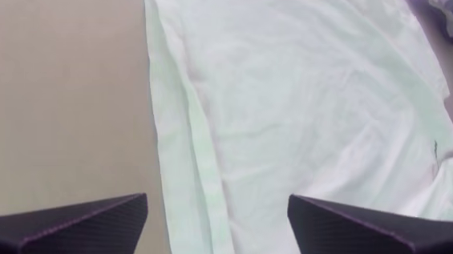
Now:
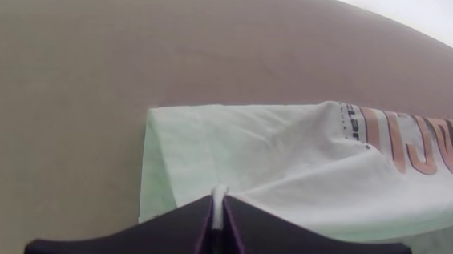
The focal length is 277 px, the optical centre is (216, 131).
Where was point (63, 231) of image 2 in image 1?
[41, 74]
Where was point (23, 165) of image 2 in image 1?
[7, 43]
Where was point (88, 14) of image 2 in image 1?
out of view
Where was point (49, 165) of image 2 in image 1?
[26, 37]
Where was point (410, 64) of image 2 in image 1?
out of view
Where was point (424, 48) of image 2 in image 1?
out of view
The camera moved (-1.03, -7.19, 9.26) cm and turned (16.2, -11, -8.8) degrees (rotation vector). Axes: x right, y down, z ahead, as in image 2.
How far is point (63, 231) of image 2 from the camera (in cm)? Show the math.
In image 1: (41, 74)
Lens distortion: too large to triangulate
Estimated depth: about 15.2 cm
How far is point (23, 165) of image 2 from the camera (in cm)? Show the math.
In image 1: (7, 43)
Lens distortion: too large to triangulate
Estimated depth: about 16.3 cm
